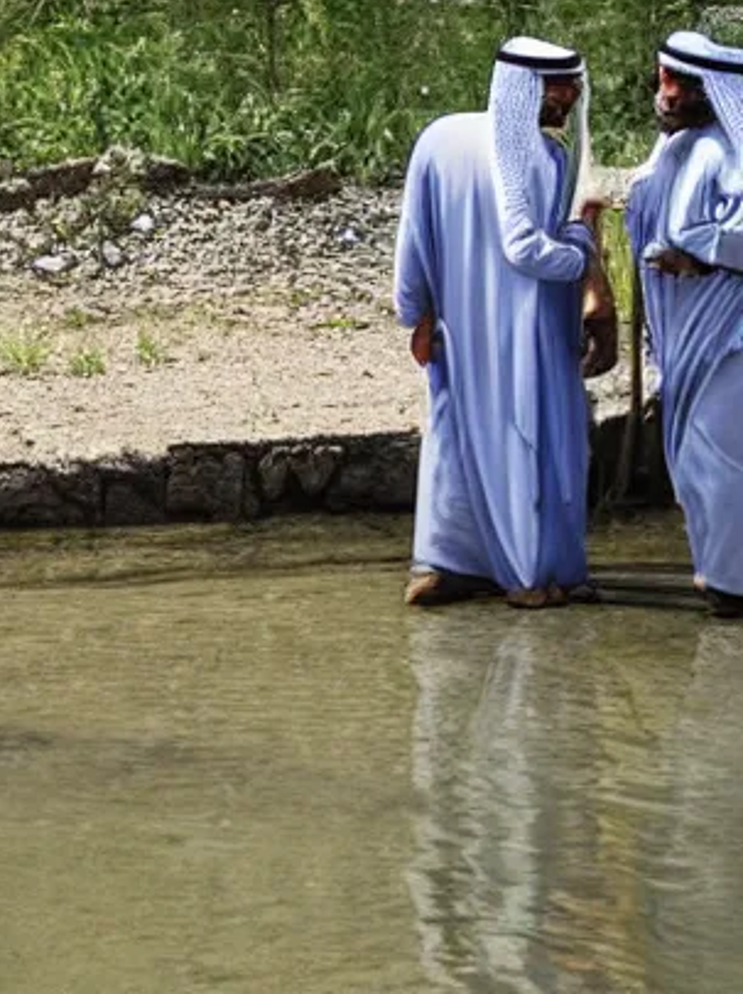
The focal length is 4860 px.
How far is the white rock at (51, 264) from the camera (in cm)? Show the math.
Edges: (31, 266), (76, 262)
Actual size: about 16.6 cm
Size in pixels = sqrt((76 - 31)^2 + (266 - 262)^2) = 45 px
Depth = focal length * actual size / size in pixels = 4860 * 16.6 / 45 = 1792.8 cm
